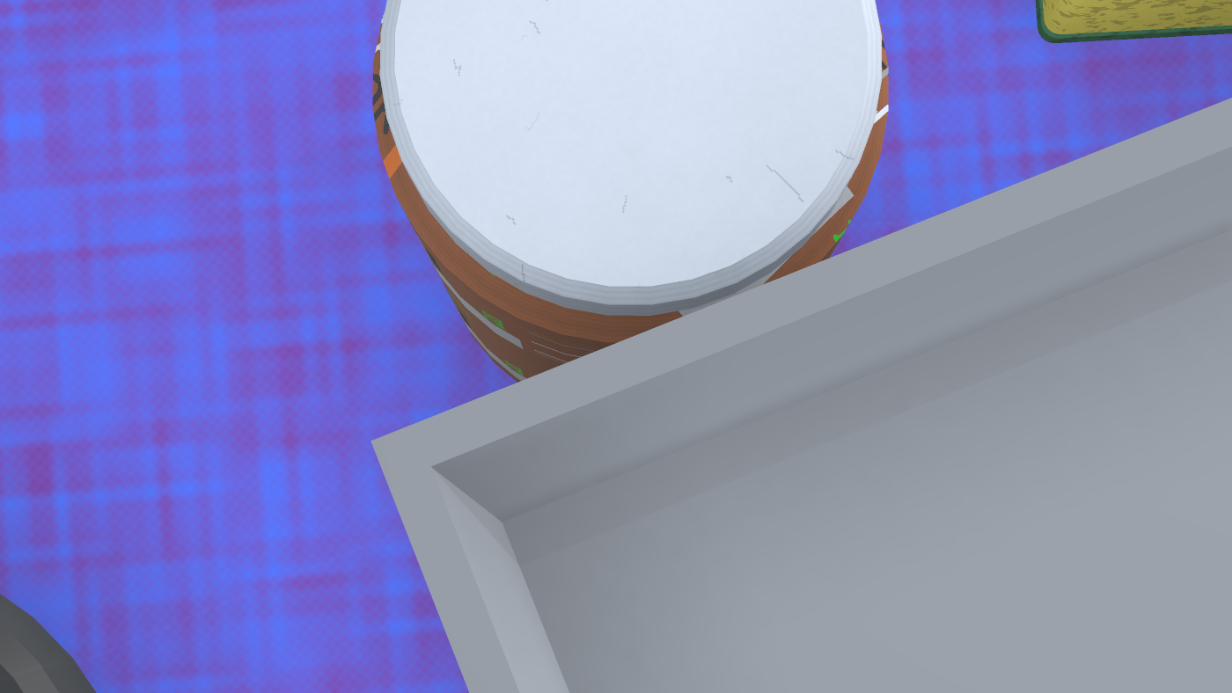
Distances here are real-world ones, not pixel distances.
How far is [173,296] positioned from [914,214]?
135 millimetres

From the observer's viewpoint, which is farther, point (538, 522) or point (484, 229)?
point (538, 522)

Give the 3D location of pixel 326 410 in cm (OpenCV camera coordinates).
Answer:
(-5.2, 1.1, 45.4)

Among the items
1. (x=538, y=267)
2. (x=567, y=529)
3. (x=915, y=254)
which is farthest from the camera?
(x=567, y=529)

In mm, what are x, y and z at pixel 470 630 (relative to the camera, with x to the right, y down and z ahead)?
(-16, 32, 280)

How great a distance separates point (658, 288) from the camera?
305mm

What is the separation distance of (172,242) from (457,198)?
163mm

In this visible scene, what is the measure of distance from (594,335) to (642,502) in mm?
128

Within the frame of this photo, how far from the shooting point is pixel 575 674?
0.446 m

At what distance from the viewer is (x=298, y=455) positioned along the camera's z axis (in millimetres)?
453

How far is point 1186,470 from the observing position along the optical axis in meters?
0.449

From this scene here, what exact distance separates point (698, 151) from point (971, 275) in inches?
1.60

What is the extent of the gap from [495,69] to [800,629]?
16.8cm

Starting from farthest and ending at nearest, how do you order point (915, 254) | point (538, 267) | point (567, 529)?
point (567, 529), point (538, 267), point (915, 254)

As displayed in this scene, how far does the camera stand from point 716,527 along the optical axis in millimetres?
448

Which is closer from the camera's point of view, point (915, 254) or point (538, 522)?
point (915, 254)

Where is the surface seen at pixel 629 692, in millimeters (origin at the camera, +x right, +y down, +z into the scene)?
(2, 61, 445)

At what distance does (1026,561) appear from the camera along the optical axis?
44.7 centimetres

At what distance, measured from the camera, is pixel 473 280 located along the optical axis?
0.325 metres

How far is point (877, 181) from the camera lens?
1.502 feet

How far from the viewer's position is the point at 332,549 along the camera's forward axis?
45.1 cm

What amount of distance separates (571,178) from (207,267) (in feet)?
0.541
